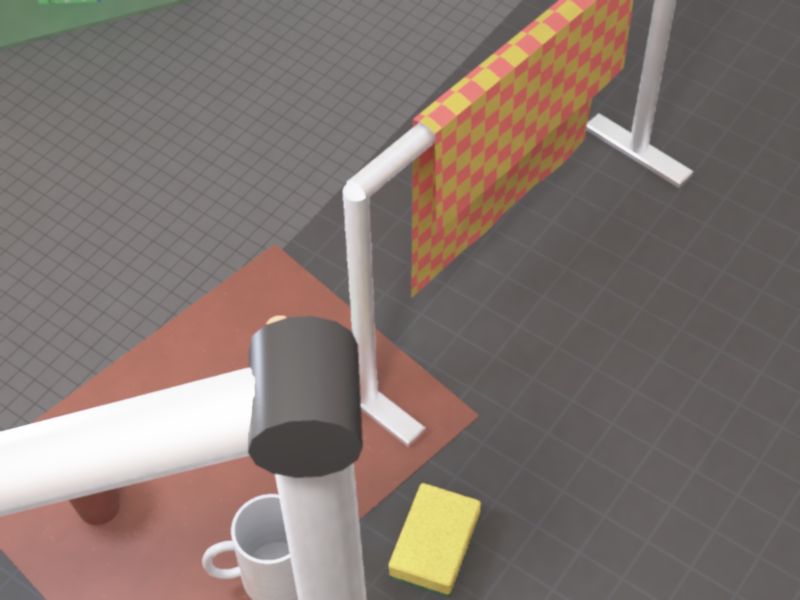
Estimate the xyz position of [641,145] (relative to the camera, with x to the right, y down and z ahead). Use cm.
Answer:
(32.4, -20.7, 192.1)

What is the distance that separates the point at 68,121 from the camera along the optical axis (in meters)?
3.176

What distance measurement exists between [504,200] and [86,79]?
1.761 meters

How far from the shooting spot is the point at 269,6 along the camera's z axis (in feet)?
11.116

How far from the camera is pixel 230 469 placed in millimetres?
1669

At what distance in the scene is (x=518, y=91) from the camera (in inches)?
60.00

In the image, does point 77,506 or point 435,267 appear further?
point 435,267

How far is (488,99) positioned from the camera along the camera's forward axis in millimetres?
1483

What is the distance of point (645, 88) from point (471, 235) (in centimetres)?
31.7

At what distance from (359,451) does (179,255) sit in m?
2.035

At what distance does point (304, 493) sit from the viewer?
104.1 cm

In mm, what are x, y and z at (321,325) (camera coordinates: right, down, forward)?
(-54, 17, 982)

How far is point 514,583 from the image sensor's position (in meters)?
1.582

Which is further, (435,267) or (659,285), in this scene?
(659,285)

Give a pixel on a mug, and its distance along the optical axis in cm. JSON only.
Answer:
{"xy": [260, 543], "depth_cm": 159.8}

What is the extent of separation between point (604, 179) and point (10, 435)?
108.8 cm

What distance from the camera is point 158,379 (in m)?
1.744

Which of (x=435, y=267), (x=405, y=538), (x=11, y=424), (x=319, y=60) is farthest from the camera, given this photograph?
(x=319, y=60)
